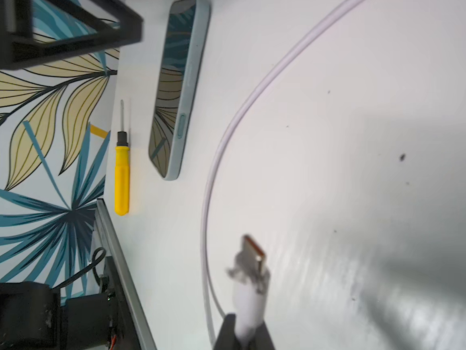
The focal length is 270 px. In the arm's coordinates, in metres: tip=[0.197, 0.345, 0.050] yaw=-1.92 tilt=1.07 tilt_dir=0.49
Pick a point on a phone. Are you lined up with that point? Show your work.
Phone: at (177, 85)
Going straight down, the gripper lands at: (317, 307)
Error right in the image ≈ -0.128 m
Error up in the image ≈ 0.141 m
Image right, in the arm's axes = (cos(yaw), sin(yaw)) = (cos(-1.92), sin(-1.92)) = (-0.342, -0.940)
Image up, in the arm's axes = (-sin(yaw), cos(yaw)) = (0.940, -0.342)
Move = error right × image right + error up × image up = -0.128 × (-0.342, -0.940) + 0.141 × (0.940, -0.342) = (0.176, 0.072) m
Goal = tip + move = (0.197, 0.345) + (0.176, 0.072) = (0.373, 0.417) m
Length of the move = √(0.176² + 0.072²) = 0.190 m
Lined up (within 0.02 m)? 0.190 ≥ 0.02, so no
